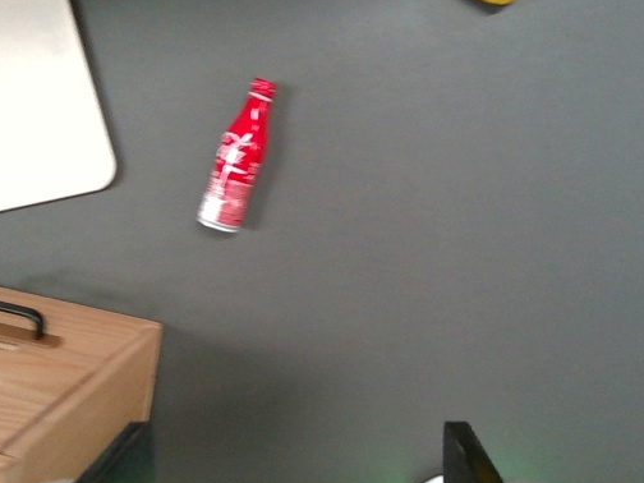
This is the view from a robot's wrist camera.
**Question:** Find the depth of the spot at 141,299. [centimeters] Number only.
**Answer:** 66.4

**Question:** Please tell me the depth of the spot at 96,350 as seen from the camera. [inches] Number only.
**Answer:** 21.4

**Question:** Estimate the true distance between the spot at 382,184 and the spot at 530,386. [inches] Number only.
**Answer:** 13.6

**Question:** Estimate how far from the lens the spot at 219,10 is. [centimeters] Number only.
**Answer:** 60.4

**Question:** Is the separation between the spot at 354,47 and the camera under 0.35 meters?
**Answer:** Nope

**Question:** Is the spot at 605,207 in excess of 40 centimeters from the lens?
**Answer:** Yep

